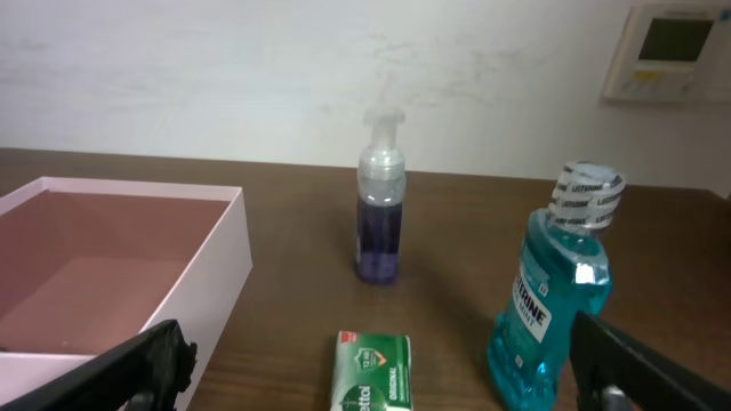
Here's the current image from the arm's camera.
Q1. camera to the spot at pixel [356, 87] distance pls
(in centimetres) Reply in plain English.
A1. The spot at pixel [356, 87] lies at roughly 57.5 centimetres from the camera.

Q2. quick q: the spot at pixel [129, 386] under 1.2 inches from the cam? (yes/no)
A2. No

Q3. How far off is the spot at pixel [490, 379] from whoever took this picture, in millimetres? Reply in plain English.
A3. The spot at pixel [490, 379] sits 281 millimetres from the camera.

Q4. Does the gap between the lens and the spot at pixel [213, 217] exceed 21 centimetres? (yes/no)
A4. Yes

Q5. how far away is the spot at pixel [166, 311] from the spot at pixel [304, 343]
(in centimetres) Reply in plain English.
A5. The distance of the spot at pixel [304, 343] from the spot at pixel [166, 311] is about 12.4 centimetres.

